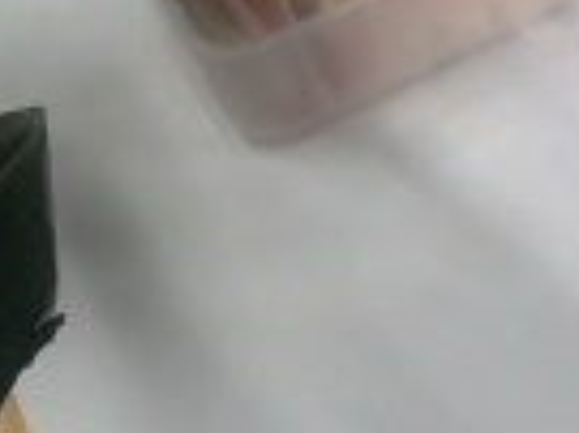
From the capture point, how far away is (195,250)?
1.051 feet

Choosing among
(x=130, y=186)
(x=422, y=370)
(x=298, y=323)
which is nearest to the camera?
(x=422, y=370)

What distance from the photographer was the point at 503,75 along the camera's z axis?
0.344 metres

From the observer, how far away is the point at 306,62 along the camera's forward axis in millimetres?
319

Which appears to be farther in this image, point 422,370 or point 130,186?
point 130,186

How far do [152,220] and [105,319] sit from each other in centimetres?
4.3

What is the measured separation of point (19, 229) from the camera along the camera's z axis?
0.079 metres

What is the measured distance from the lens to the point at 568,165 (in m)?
0.303

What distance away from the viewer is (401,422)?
9.99 inches

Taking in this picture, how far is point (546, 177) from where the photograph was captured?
30.1 cm

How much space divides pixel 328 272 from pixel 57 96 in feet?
0.572

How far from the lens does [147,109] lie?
386 mm

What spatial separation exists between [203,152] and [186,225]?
3.8 centimetres

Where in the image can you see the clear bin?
(418,19)

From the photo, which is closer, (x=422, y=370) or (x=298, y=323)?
(x=422, y=370)

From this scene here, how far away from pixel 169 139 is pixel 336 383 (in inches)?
5.52

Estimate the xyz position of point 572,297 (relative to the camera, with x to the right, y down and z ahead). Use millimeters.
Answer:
(81, 23, 267)

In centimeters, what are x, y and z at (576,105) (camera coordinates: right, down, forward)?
(10.1, -3.9, 32.2)
